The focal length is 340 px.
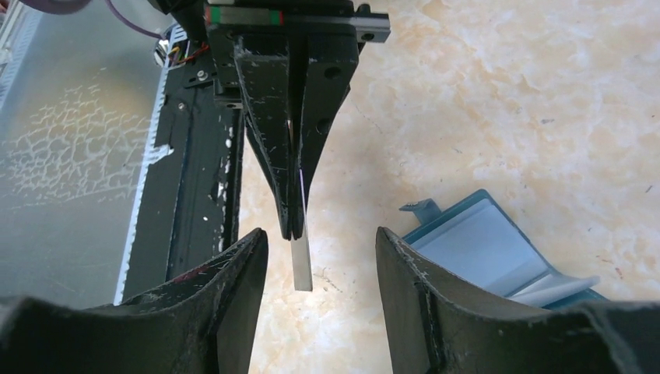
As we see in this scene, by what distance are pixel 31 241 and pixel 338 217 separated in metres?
0.414

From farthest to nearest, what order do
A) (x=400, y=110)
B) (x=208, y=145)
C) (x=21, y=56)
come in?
(x=21, y=56) > (x=208, y=145) > (x=400, y=110)

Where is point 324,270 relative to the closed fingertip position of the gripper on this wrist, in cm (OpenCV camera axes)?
(-0.2, 5.5, 16.2)

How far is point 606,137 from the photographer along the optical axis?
0.282 metres

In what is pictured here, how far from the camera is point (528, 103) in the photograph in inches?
12.37

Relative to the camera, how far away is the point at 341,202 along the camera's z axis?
0.333 metres

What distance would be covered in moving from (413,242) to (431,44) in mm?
227

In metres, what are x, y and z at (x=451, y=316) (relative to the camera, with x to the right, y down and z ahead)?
(0.022, 0.024, 0.062)

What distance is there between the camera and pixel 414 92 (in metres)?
0.356

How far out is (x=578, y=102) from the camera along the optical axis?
11.83 inches

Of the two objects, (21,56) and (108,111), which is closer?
(108,111)

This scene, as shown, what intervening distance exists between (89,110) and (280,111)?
1.628 feet

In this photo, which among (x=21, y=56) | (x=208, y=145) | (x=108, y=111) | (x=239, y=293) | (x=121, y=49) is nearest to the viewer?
(x=239, y=293)

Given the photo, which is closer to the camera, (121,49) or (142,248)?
(142,248)

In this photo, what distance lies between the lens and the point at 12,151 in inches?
20.68

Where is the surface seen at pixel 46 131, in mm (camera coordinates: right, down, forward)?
(-444, -91, 520)

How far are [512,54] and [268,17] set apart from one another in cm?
30.3

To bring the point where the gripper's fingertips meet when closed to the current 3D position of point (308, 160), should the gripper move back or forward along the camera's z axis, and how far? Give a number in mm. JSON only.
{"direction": "forward", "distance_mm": 34}

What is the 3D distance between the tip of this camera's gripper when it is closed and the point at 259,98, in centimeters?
6.7

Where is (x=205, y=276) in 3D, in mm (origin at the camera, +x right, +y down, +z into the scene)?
(-33, 23, 90)

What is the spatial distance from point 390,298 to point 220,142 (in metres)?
0.344

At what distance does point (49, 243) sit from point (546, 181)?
56.4cm

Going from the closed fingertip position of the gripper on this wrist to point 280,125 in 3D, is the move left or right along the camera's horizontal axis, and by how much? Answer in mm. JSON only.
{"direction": "left", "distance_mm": 20}

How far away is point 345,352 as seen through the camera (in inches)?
10.98

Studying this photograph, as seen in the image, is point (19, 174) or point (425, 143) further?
point (19, 174)

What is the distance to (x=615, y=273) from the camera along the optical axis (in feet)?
0.803

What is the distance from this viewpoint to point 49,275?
402 mm
